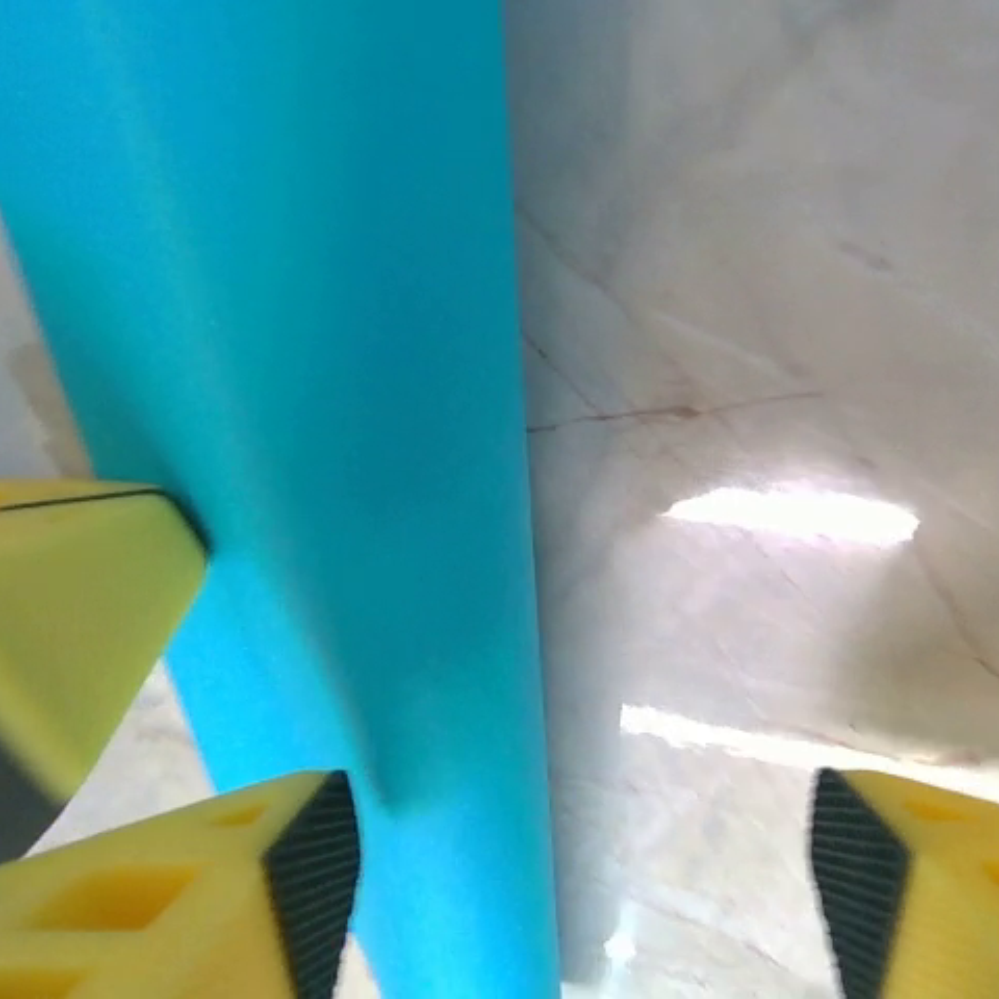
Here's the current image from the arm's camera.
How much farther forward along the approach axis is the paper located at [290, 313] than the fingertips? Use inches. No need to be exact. Looks like 1 inch.
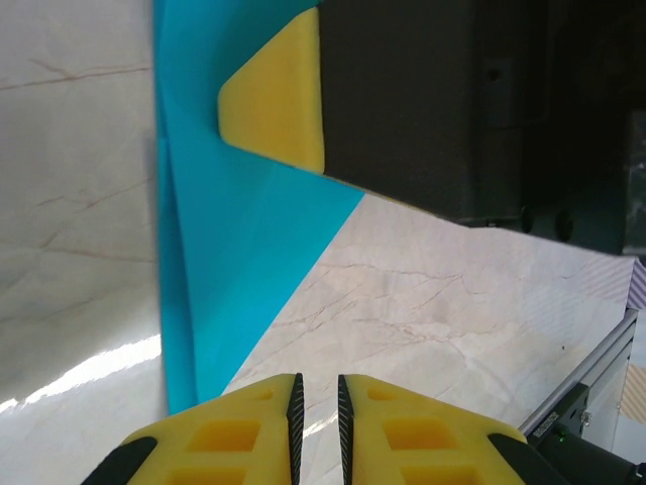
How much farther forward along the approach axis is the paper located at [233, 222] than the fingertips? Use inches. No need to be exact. Looks like 2 inches.
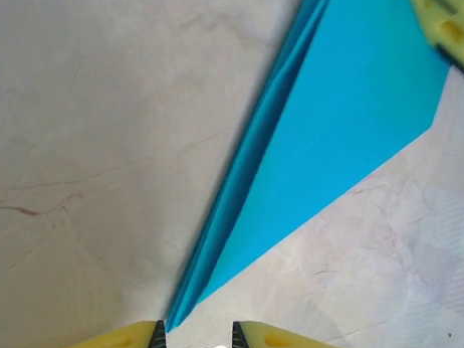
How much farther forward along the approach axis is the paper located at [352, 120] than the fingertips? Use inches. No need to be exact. Looks like 2 inches.
